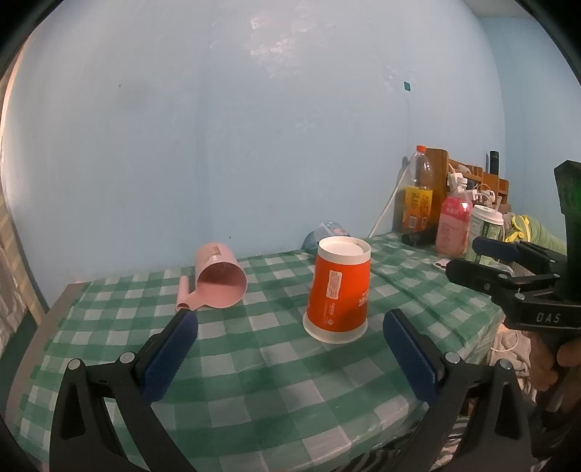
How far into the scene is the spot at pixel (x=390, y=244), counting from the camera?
The spot at pixel (x=390, y=244) sits about 52.6 centimeters away.
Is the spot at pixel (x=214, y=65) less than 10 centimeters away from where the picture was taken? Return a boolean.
False
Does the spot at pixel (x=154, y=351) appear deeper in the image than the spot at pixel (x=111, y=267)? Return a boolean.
False
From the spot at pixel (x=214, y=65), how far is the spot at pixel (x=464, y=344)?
It comes to 62.0 centimeters.
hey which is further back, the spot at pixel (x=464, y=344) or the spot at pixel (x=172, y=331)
The spot at pixel (x=464, y=344) is further away.
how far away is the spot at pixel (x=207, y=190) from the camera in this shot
I'd say 40.1 centimeters.
